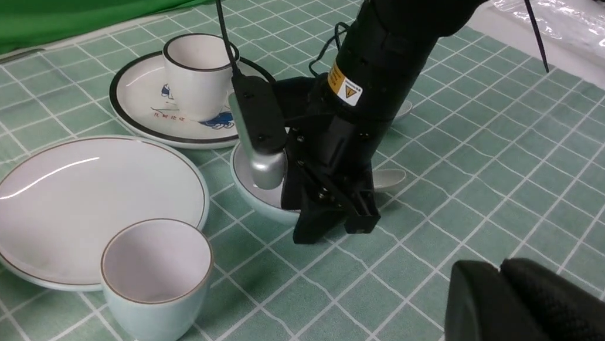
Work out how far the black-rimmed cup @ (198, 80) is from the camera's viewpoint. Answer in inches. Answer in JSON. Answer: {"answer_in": 20.6}
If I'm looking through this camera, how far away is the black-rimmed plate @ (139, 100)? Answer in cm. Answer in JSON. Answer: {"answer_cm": 59.1}
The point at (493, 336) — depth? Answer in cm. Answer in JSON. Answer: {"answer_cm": 9.0}
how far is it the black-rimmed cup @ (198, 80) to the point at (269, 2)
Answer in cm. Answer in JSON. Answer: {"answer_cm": 36.6}
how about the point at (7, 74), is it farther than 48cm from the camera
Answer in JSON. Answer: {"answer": true}
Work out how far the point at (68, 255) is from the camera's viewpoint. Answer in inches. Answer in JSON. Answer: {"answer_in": 16.6}
